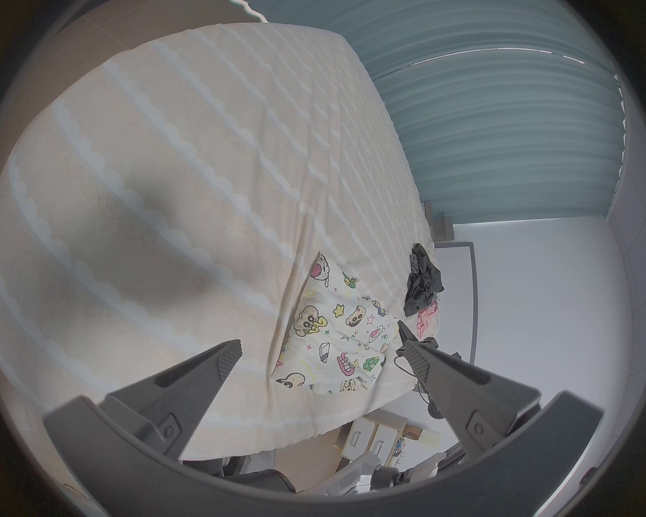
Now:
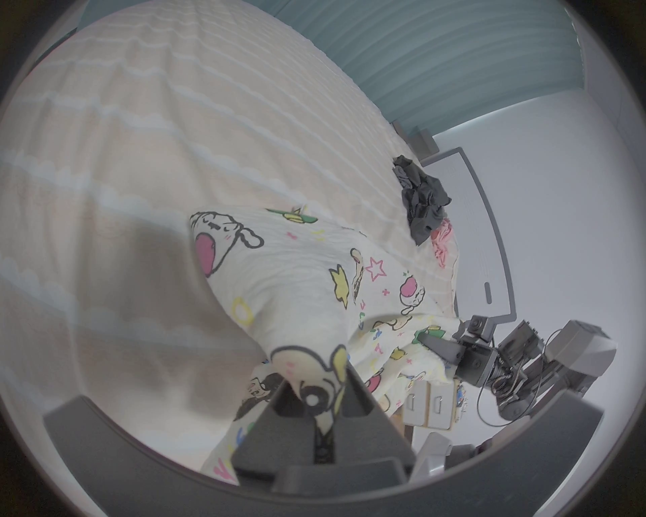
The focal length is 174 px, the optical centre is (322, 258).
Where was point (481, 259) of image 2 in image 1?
[454, 340]
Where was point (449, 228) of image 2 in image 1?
[435, 309]
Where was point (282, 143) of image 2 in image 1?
[363, 249]
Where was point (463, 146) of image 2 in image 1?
[475, 242]
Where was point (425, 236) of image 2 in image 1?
[413, 312]
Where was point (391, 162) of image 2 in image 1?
[410, 248]
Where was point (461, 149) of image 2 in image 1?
[472, 245]
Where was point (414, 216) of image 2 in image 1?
[411, 296]
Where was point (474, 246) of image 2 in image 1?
[452, 328]
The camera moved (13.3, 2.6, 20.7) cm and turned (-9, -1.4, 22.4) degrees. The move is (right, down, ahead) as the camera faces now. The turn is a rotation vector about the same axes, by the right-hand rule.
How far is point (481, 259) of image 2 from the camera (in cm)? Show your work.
In image 1: (454, 340)
Lens distortion: too large to triangulate
Estimated depth ≈ 98.2 cm
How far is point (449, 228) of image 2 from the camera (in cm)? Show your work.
In image 1: (435, 309)
Lens distortion: too large to triangulate
Estimated depth ≈ 75.8 cm
